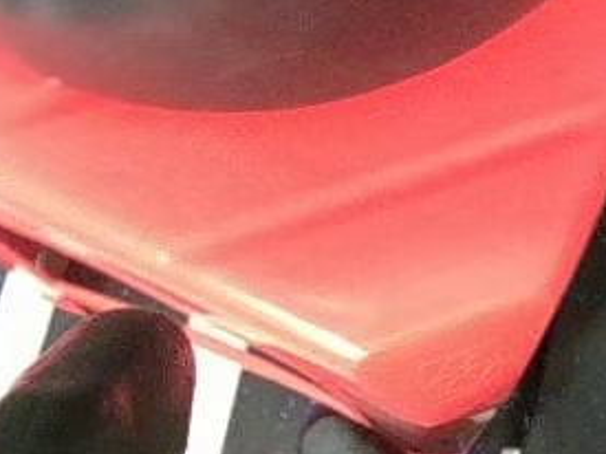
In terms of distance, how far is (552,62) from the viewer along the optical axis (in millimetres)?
230

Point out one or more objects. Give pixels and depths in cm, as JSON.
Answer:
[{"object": "red stool", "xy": [362, 239], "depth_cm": 22.7}]

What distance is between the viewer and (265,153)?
9.03 inches

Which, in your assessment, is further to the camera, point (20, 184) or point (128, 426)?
point (20, 184)

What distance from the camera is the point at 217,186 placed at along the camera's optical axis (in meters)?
0.229

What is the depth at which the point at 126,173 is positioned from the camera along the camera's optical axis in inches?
9.09

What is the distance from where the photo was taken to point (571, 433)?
2.134 feet

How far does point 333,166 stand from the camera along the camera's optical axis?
229 millimetres

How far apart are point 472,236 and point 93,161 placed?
0.321 ft

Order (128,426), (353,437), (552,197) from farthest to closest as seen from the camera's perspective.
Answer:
(353,437), (552,197), (128,426)

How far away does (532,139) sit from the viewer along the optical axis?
0.748 ft

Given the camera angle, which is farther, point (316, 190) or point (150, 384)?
point (316, 190)

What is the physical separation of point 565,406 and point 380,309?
1.562 ft

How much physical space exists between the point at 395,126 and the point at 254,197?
0.040m

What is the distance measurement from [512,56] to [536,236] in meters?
0.048

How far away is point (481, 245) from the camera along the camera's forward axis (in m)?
0.227

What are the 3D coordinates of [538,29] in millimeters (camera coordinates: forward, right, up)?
(231, 62, 52)

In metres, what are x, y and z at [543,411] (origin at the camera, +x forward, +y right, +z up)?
(0.655, 0.182, -0.139)
